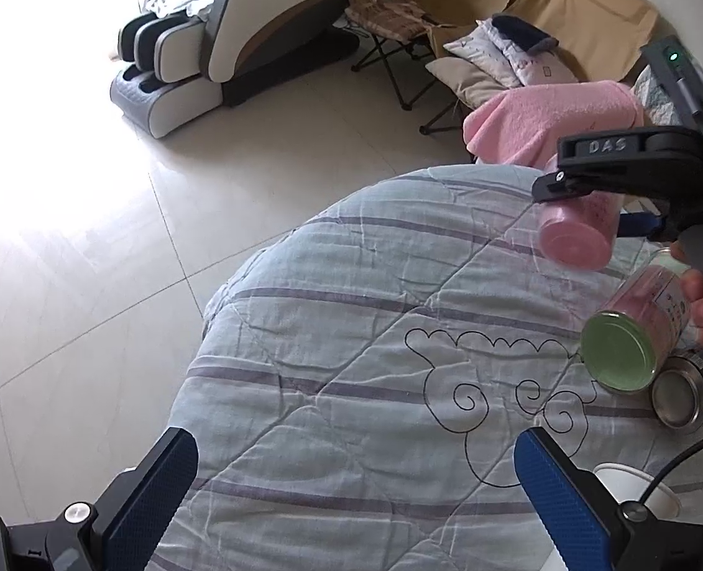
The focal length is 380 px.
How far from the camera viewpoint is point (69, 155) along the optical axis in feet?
4.191

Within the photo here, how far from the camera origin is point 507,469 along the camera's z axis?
19.8 centimetres

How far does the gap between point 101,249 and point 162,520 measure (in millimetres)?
1261

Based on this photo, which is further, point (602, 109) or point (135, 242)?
point (135, 242)

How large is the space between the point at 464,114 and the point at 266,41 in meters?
0.850

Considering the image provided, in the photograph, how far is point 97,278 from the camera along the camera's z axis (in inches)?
39.60

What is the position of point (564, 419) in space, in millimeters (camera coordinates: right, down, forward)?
(143, 86, 216)

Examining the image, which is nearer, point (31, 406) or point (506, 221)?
point (506, 221)

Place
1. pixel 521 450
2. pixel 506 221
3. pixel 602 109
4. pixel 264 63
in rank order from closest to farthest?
pixel 521 450 < pixel 506 221 < pixel 602 109 < pixel 264 63

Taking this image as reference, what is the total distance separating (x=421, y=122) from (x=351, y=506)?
5.031 feet

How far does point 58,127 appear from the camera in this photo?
1377mm

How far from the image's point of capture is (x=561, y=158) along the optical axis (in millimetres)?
168

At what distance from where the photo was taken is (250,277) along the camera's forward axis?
257mm

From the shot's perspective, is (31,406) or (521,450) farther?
(31,406)

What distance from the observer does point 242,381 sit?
212 millimetres

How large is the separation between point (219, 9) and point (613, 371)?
4.621 ft

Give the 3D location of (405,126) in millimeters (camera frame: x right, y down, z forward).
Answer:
(215, -643, 1440)

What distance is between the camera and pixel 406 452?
0.200m

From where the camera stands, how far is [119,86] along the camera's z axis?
4.076 ft

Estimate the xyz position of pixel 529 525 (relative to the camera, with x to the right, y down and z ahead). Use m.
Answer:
(0.109, 0.143, 0.181)

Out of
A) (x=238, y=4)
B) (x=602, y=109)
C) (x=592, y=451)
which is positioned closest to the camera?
(x=592, y=451)

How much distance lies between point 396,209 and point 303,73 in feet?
5.231

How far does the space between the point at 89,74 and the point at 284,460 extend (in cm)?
244.8
